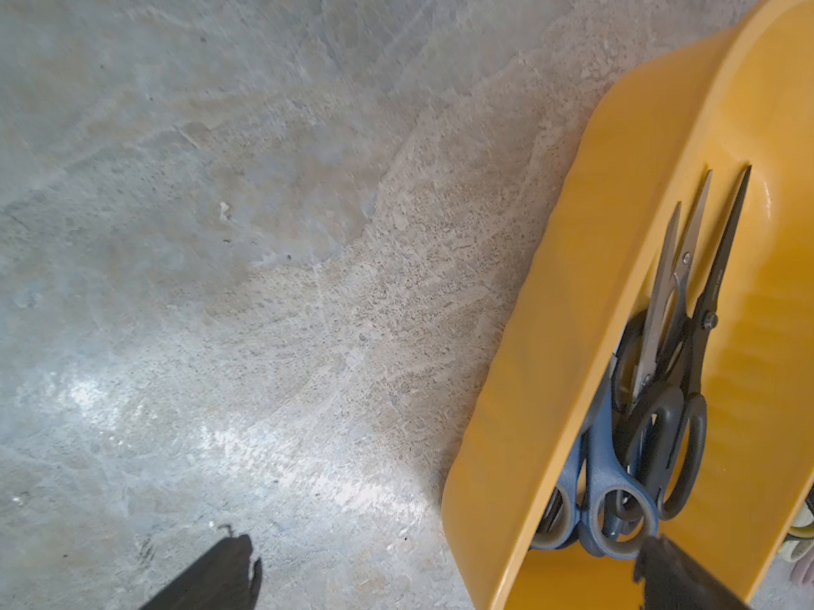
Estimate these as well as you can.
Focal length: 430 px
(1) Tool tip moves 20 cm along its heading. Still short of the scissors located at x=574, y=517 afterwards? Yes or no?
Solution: no
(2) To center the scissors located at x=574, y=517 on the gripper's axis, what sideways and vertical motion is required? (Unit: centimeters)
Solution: 5.6 cm to the right, 7.5 cm down
